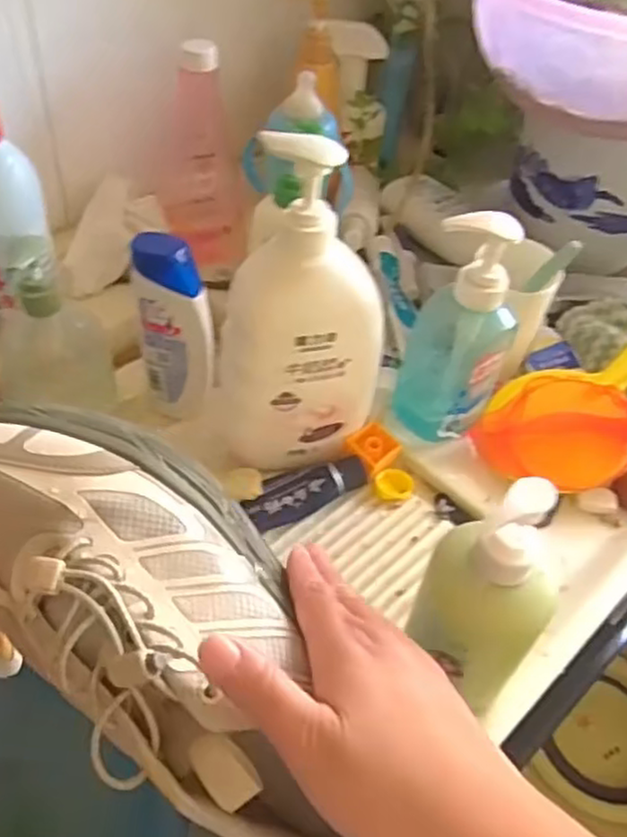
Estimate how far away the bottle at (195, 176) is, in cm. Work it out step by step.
Edge pixels: (184, 41), (224, 280)
Actual span: about 23.1 cm
Span in the image = sqrt((224 - 184)^2 + (280 - 41)^2) = 242 px
Focal length: about 710 px
Distance from the camera = focal length * actual span / span in the image = 710 * 23.1 / 242 = 67.8 cm
